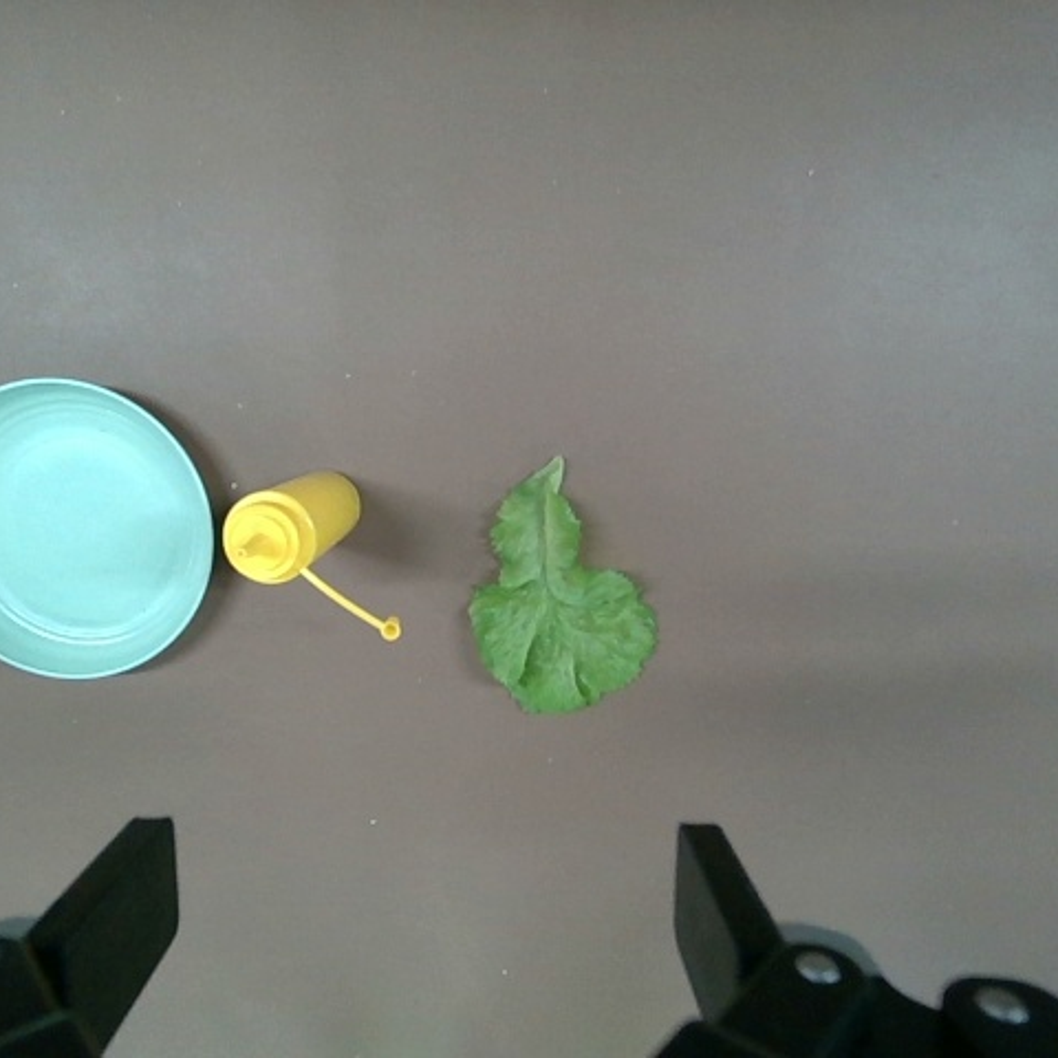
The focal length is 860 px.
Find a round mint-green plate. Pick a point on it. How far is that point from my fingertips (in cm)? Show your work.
Where the fingertips would meet: at (434, 843), depth: about 16.4 cm
Round mint-green plate: at (62, 523), depth: about 56.7 cm
Ahead = object depth - fingertip depth = 56.7 - 16.4 = 40.3 cm
Right of the fingertips: about -27.5 cm
Down from the fingertips: about -6.6 cm
Distance = sqrt(ahead^2 + right^2 + down^2) = sqrt(40.3^2 + (-27.5)^2 + (-6.6)^2) = 49.2 cm
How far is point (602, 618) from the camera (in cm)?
56.4
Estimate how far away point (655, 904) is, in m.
0.608
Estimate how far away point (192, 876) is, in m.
0.616
